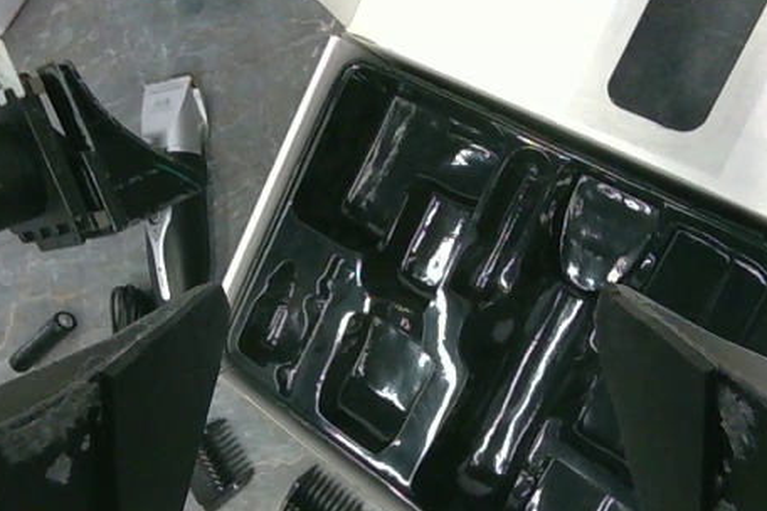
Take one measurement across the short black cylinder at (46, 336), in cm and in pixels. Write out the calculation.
Actual size: about 6.5 cm
Edge pixels: (14, 368), (71, 314)
Size in the image = sqrt((71 - 14)^2 + (368 - 314)^2) = 79 px
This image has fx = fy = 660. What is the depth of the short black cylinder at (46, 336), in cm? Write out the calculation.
Depth = focal length * actual size / size in the image = 660 * 6.5 / 79 = 54.3 cm
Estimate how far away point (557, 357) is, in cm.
31.1
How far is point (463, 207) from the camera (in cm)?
33.7
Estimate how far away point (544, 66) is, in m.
0.306
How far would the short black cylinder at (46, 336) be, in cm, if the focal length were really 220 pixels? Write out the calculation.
Depth = focal length * actual size / size in the image = 220 * 6.5 / 79 = 18.1 cm
